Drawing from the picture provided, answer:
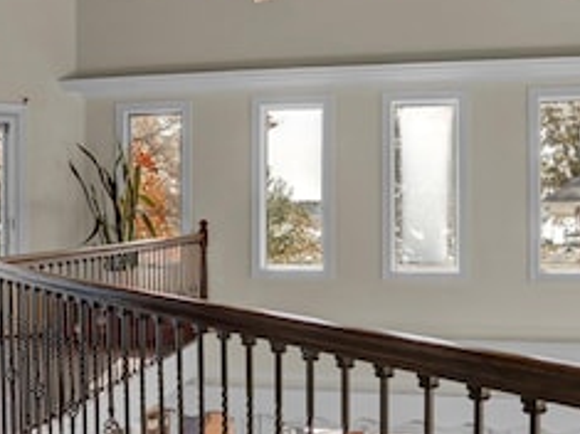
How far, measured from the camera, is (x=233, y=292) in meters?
8.56

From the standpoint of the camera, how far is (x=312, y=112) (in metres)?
8.49

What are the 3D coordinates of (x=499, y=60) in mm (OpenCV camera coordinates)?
(1898, -1430, 8000)

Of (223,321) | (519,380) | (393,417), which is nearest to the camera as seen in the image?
(519,380)

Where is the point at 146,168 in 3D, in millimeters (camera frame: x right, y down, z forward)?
(-1462, -490, 8720)

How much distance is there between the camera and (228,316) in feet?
7.38

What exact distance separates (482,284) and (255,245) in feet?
7.16

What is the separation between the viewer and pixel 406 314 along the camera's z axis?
27.0 ft

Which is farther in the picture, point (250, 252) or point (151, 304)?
point (250, 252)

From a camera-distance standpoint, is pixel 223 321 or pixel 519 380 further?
pixel 223 321

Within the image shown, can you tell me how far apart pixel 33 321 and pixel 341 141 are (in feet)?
16.4

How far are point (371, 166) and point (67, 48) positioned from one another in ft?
10.8

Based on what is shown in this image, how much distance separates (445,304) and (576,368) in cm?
681

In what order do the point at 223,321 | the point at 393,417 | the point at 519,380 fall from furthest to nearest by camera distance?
the point at 393,417 > the point at 223,321 > the point at 519,380

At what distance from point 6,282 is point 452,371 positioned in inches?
108

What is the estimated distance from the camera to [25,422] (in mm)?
3984

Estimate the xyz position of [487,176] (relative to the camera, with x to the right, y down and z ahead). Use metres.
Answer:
(1.81, -0.38, 8.12)

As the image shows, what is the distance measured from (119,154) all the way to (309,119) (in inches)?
75.6

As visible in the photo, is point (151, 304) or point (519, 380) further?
point (151, 304)

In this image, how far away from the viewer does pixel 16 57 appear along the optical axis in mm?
8235

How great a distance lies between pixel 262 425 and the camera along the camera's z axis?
26.1 ft

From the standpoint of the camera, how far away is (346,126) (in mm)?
8356

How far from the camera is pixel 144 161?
8.70 meters
